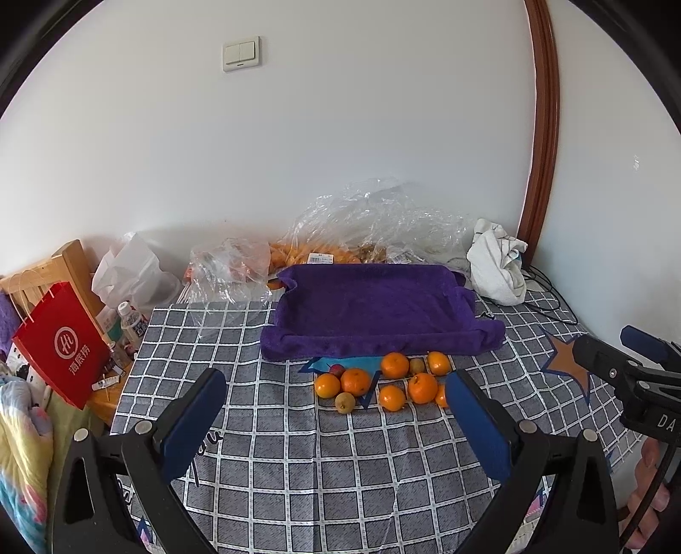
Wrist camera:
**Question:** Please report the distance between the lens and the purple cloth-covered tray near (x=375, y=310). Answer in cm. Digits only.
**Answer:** 46.8

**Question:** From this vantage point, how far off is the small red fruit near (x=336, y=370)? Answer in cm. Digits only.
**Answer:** 35.0

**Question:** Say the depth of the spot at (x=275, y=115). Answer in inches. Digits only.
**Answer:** 18.6

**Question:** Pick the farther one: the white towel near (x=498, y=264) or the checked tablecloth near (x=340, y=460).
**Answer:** white towel

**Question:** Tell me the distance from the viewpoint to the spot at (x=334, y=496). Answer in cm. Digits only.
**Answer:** 22.6

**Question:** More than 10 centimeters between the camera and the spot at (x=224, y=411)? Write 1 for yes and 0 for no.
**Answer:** 1

